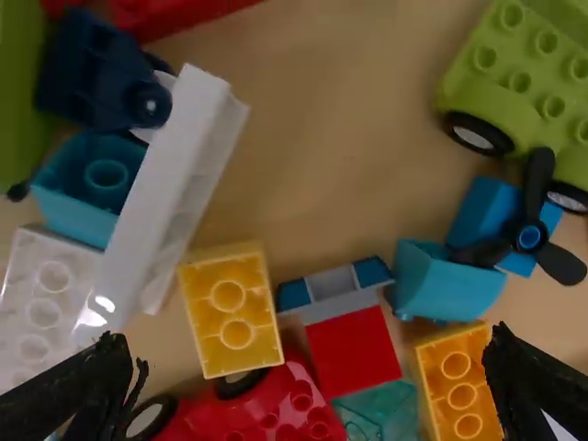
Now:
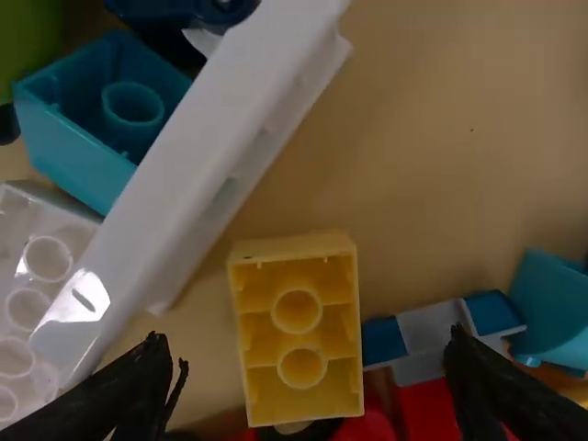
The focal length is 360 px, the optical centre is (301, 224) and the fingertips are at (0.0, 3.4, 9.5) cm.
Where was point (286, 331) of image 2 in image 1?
[222, 310]
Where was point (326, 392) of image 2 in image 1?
[255, 350]
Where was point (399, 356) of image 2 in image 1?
[305, 303]
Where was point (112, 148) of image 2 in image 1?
[99, 207]
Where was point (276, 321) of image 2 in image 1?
[214, 304]
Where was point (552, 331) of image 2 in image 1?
[410, 290]
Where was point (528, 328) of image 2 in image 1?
[397, 285]
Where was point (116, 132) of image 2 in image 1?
[99, 195]
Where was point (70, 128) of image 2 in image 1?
[69, 201]
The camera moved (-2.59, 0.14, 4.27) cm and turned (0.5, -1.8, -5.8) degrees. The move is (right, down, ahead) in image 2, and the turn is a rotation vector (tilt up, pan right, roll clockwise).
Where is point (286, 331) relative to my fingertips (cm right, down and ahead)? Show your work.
Match in image 1: (222, 310)
Lens distortion: small
Corrected for the turn = (222, 310) rotated by (-0.5, 1.8, 5.8) degrees = (225, 305)
Parallax in x = 225 - 286 = -61 px
Pixels from centre = 225 - 301 = -76 px
Depth = (focal length * move right - pixels from centre * move ahead) / parallax = (360 * (-2.59) - (-76) * 4.27) / (-61) = (-932.4 - (-324.52)) / (-61) = -607.88 / (-61) = 10.0 cm
Right of the camera = (x - centre x) * depth / focal length = (286 - 301) * 10.0 / 360 = -0.4 cm
Down from the camera = (y - centre y) * depth / focal length = (331 - 224) * 10.0 / 360 = 3.0 cm
Offset = (right, down, depth) - fingertips = (-0.4, 3.0, 10.0) - (0.0, 3.4, 9.5) = (-0.4, -0.4, 0.5) cm
Between the fingers? maybe
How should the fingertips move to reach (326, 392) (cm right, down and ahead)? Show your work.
Match in image 1: (255, 350)
Lens distortion: small
Corrected for the turn = (255, 350) rotated by (-0.5, 1.8, 5.8) degrees = (254, 348)
Parallax in x = 254 - 326 = -72 px
Pixels from centre = 254 - 301 = -47 px
Depth = (focal length * move right - pixels from centre * move ahead) / parallax = (360 * (-2.59) - (-47) * 4.27) / (-72) = (-932.4 - (-200.69)) / (-72) = -731.71 / (-72) = 10.2 cm
Right of the camera = (x - centre x) * depth / focal length = (326 - 301) * 10.2 / 360 = 0.7 cm
Down from the camera = (y - centre y) * depth / focal length = (392 - 224) * 10.2 / 360 = 4.8 cm
Offset = (right, down, depth) - fingertips = (0.7, 4.8, 10.2) - (0.0, 3.4, 9.5) = (0.7, 1.4, 0.7) cm
Between the fingers? maybe
